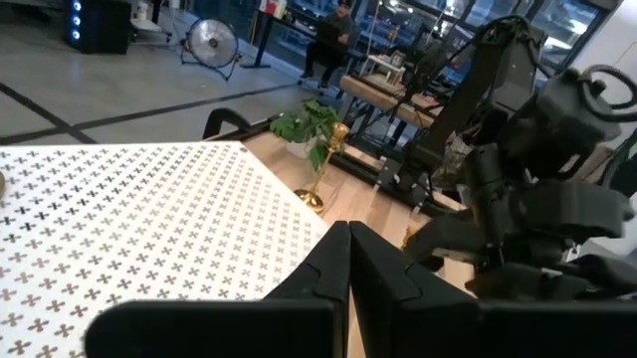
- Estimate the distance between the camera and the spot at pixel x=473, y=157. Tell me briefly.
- Close to 33.8 cm.
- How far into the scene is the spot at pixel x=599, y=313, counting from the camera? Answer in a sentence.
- Its depth is about 3.5 cm.
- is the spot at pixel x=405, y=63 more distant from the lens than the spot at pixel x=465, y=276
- yes
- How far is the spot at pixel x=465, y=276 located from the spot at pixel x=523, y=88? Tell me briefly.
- roughly 37.7 cm
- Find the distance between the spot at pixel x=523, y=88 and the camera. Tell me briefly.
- Maybe 39.3 cm.
